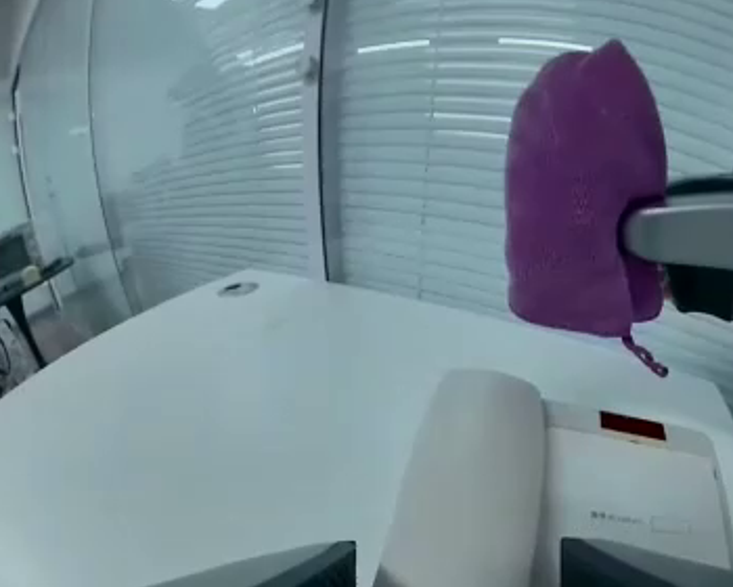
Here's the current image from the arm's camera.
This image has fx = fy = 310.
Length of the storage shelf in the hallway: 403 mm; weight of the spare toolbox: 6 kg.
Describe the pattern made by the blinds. Horizontal slatted stripes
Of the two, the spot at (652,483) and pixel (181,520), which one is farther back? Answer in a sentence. Pixel (181,520) is further away.
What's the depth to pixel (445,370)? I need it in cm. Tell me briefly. About 29.7 cm from the camera.
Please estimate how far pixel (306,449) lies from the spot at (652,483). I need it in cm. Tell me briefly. Roughly 21.3 cm in a straight line.
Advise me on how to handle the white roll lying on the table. Grip it gently around its sides
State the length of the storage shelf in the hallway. The storage shelf in the hallway is 403 mm long.
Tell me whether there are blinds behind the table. Yes, there are blinds behind the table.
